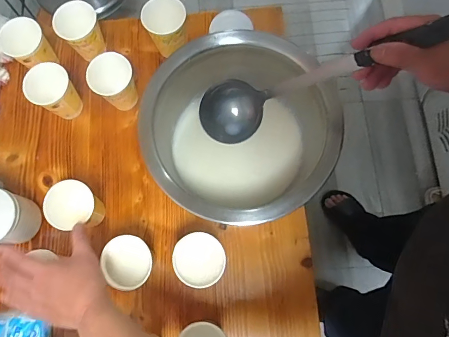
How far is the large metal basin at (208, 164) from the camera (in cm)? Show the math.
Edge pixels: (138, 127), (344, 127)
Real size ≈ 33.3 cm
Size in the image = 344 - 138 = 206 px
Focal length ≈ 380 px
Depth = focal length × real size / size in the image = 380 × 33.3 / 206 = 61.4 cm
